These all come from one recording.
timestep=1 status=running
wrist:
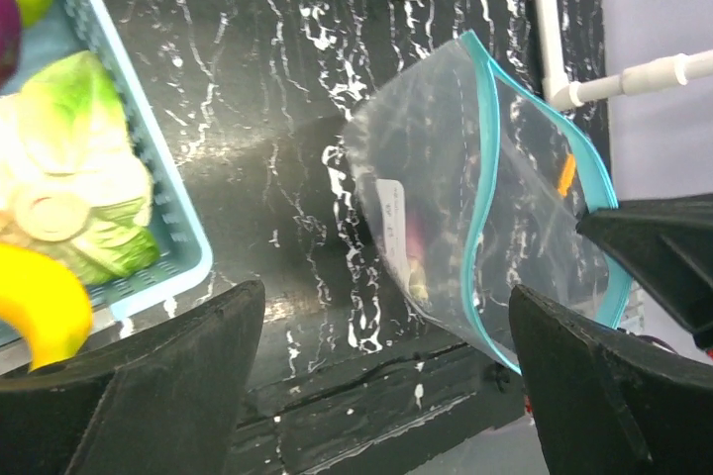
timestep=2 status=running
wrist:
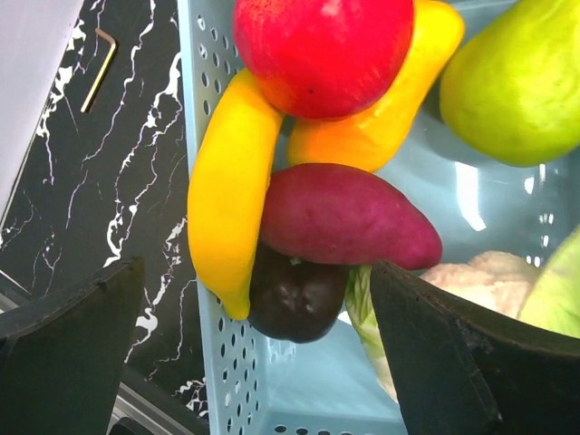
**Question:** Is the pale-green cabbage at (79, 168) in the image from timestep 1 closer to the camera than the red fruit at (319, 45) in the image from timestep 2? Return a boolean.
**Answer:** false

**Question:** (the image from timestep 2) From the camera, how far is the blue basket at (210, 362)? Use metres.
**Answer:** 0.206

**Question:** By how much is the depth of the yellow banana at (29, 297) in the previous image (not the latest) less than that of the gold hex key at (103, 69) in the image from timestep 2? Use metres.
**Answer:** 0.090

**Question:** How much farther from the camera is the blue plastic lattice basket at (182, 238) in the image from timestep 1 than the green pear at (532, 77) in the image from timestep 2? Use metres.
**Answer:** 0.120

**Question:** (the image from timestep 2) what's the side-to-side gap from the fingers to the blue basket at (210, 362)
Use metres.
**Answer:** 0.024 to the left

